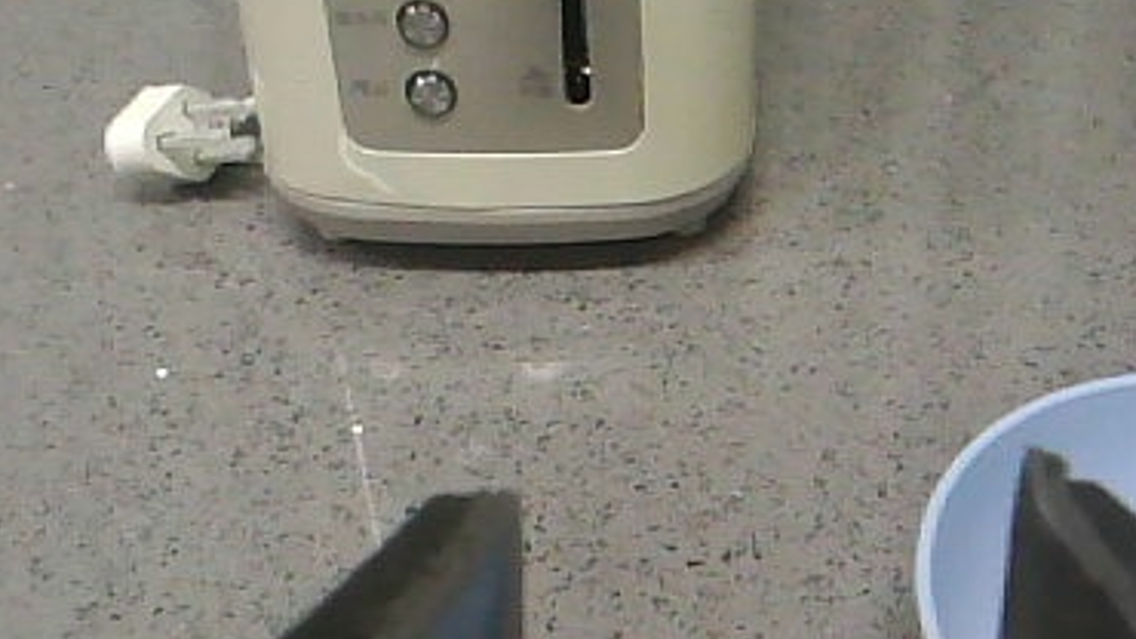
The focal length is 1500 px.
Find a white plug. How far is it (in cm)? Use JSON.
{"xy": [179, 133], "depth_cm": 47.9}
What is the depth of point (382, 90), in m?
0.415
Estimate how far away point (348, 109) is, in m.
0.419
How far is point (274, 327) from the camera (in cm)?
43.1
